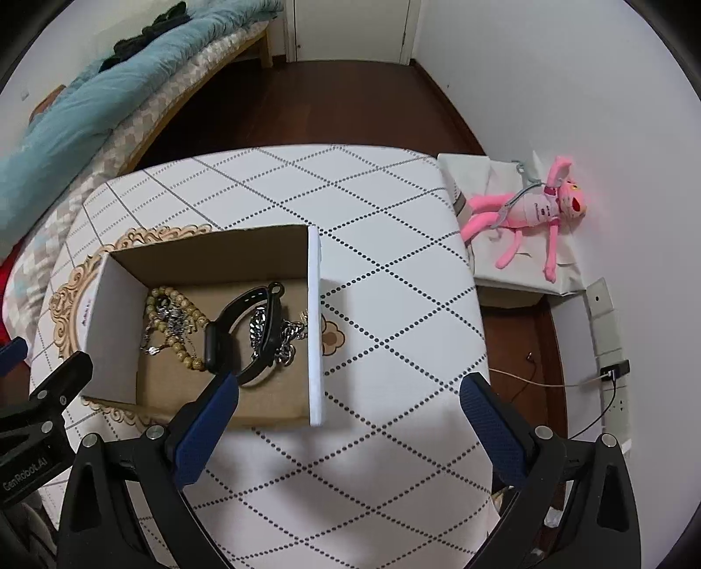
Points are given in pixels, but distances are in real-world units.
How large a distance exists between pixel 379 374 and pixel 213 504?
0.590 ft

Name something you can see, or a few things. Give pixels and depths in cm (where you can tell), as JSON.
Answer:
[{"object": "open cardboard box", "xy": [316, 333], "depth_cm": 13.8}, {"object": "pink plush toy", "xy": [526, 210], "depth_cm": 54.1}, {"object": "table", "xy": [373, 210], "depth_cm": 26.4}, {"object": "black smartwatch", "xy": [232, 324], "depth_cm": 19.7}, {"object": "tan bead bracelet", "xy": [175, 307]}]

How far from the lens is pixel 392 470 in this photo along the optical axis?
0.172m

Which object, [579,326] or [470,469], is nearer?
[470,469]

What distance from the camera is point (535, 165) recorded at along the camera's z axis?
571 millimetres

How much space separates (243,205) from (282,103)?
128.3 centimetres

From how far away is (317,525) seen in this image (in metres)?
0.151

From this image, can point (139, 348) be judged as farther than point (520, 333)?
No

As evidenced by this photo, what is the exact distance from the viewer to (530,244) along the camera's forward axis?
58.3 centimetres

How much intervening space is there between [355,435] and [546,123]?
0.905 metres

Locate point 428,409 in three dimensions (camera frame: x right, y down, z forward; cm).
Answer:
(6.3, 8.7, 19.1)

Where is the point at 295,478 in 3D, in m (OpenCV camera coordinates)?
(-0.039, 0.135, 0.167)

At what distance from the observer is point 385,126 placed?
1.054 meters

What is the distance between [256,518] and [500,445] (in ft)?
0.627

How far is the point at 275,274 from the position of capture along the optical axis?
0.711 feet

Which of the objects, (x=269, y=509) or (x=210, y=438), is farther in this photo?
(x=269, y=509)

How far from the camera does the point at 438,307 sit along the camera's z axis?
8.85 inches

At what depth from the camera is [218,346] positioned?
17.3 centimetres
